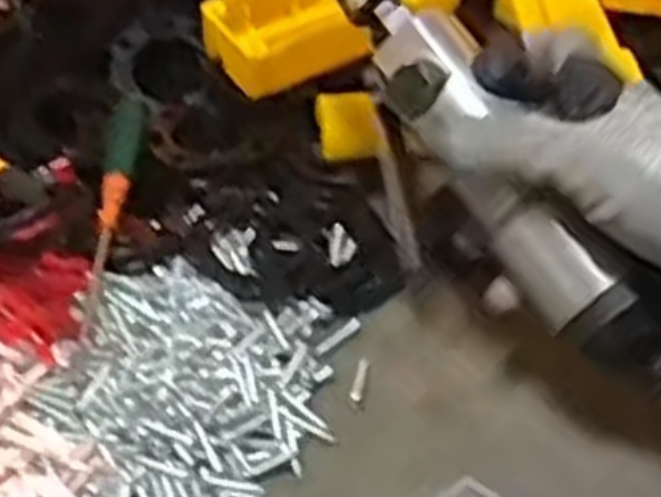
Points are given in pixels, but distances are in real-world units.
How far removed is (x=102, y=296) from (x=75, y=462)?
0.239ft

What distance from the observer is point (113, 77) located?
56.1cm

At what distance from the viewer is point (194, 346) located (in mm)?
450

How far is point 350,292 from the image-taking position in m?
0.48

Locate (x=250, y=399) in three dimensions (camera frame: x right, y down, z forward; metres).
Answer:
(-0.030, 0.056, 0.445)

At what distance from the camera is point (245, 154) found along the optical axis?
517mm

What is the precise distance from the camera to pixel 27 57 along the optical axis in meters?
0.56

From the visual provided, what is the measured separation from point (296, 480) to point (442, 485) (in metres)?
0.05

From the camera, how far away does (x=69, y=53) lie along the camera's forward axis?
0.56 metres

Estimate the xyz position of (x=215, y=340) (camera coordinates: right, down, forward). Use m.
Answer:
(-0.043, 0.035, 0.453)

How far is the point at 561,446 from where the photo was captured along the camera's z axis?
0.43m

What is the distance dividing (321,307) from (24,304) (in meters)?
0.11

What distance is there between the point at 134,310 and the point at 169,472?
7.3 centimetres

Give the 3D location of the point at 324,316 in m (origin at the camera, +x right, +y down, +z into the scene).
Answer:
(-0.002, 0.027, 0.478)

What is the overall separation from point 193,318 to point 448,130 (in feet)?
0.41

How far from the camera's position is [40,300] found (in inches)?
18.37

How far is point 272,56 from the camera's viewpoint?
0.52 meters
